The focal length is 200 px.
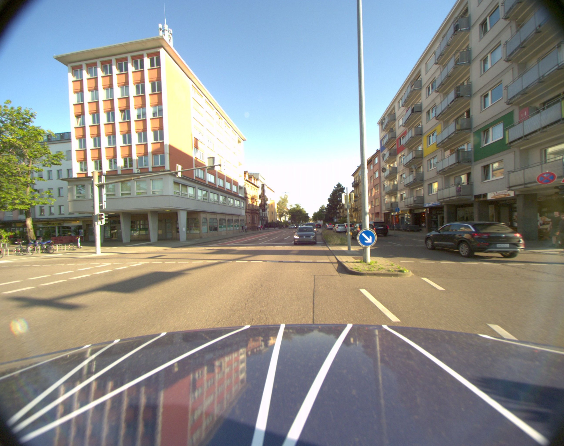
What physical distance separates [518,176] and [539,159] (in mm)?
1678

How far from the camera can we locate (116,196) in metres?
23.1

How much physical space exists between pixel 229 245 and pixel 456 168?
2169 centimetres

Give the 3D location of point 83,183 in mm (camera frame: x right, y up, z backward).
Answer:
(-24044, 5045, -23823)

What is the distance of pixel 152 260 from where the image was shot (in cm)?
1133

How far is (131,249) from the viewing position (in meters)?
18.4

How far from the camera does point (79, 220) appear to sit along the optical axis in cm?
3201

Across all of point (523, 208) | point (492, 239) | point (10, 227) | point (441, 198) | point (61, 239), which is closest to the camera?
point (492, 239)

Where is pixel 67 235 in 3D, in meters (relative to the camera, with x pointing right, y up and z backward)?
(-35.75, -1.75, -32.92)

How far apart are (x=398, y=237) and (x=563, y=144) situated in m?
12.2

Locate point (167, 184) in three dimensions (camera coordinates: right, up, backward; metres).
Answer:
(-12.87, 4.47, -22.13)

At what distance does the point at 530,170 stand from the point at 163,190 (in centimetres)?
2979

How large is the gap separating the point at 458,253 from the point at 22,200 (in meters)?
33.5

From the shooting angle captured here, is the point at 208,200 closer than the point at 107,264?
No

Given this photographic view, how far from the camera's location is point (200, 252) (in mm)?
13999

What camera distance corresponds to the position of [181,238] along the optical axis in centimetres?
2473

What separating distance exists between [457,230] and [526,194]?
7883 millimetres

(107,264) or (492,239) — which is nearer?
(492,239)

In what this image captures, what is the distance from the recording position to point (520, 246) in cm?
726

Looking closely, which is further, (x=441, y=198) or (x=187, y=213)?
(x=187, y=213)

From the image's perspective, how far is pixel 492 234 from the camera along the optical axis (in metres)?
7.60

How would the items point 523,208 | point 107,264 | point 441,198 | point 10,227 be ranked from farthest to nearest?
point 10,227
point 441,198
point 523,208
point 107,264

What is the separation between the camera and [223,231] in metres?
35.9
